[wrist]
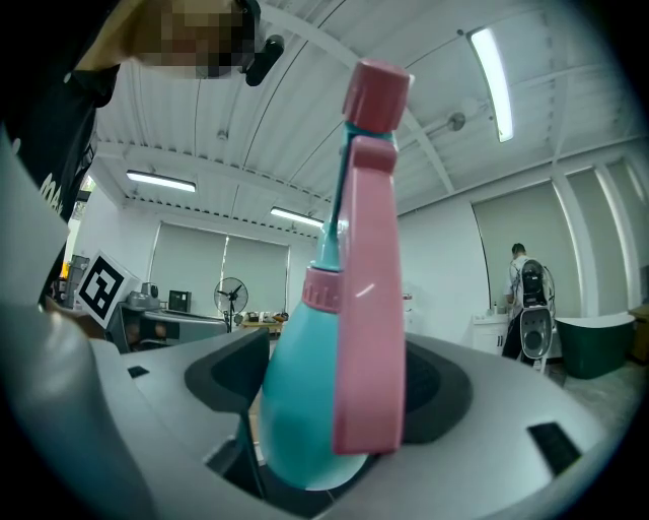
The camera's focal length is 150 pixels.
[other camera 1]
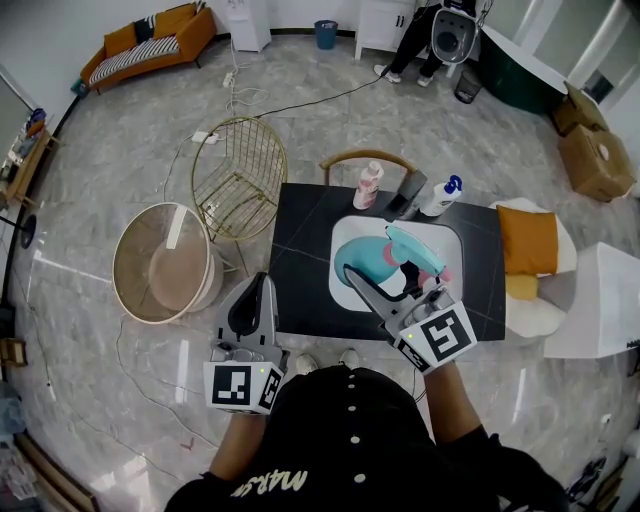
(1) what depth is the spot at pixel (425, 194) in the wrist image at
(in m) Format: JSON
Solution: {"answer_m": 2.31}
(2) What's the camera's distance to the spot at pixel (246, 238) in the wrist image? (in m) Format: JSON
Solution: {"answer_m": 3.83}
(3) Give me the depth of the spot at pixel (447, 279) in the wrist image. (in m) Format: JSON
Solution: {"answer_m": 2.07}
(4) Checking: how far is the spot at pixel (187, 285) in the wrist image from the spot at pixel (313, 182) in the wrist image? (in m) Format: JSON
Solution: {"answer_m": 3.57}
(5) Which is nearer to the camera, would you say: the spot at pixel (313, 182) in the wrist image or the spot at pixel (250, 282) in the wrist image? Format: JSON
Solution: {"answer": "spot at pixel (313, 182) in the wrist image"}
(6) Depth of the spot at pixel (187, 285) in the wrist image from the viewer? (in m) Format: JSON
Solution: {"answer_m": 2.80}
